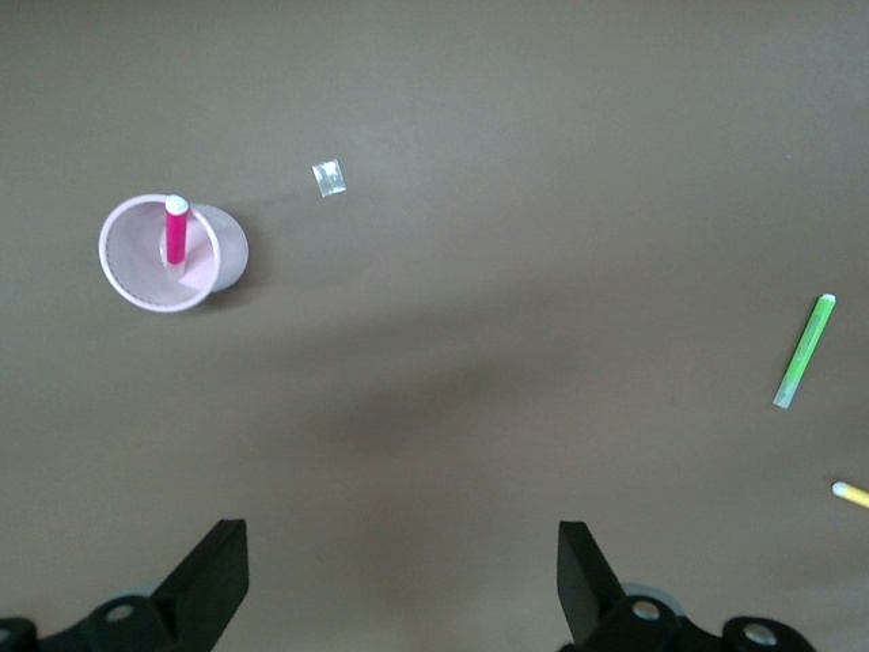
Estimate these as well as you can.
Is the cup less than 9 cm wide?
No.
how far and which way, in camera directions (left/right, up/down, forward/back), is the cup @ (136, 265) from the marker @ (174, 231)? I need it in cm.
Left 4.9 cm; down 2.2 cm; forward 3.4 cm.
